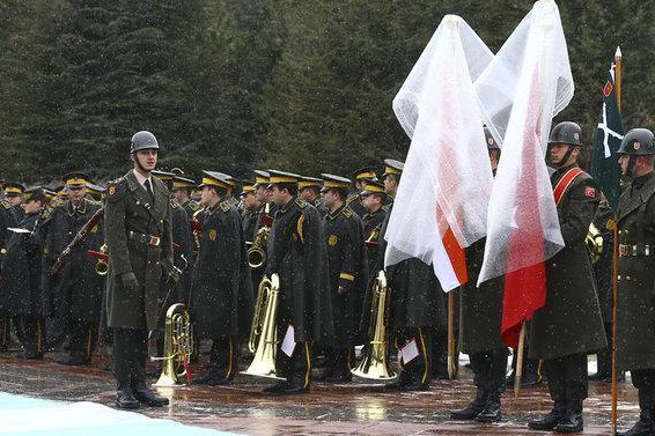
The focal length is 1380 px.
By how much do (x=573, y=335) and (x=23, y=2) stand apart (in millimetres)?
42852

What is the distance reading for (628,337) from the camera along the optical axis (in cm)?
988

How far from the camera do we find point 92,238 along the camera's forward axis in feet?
54.8

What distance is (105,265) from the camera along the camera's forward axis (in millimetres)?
15694

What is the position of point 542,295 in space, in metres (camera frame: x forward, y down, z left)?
(10.26, 0.58, -1.59)

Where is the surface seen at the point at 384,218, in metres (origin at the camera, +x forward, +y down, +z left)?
(14.87, 0.00, -0.62)

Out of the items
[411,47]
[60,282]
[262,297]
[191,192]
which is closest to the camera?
[262,297]

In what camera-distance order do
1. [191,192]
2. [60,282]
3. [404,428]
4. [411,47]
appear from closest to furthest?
1. [404,428]
2. [60,282]
3. [191,192]
4. [411,47]

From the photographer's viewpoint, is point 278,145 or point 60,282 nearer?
point 60,282

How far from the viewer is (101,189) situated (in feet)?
60.5

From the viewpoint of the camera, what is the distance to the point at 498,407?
1108 cm

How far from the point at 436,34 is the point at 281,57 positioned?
1481 inches

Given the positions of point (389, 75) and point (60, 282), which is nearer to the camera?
point (60, 282)

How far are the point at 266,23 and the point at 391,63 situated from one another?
37.7 feet

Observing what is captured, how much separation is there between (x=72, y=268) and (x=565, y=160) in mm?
8174

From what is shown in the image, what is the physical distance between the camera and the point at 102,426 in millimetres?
10654

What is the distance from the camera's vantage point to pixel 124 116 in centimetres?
4422

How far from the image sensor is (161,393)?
13230 mm

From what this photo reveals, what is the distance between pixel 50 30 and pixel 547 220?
37190 mm

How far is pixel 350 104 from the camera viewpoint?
4299 cm

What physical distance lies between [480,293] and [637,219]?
161 cm

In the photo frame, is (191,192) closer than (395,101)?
No

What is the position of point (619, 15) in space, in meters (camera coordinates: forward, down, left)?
(38.65, -5.66, -8.16)
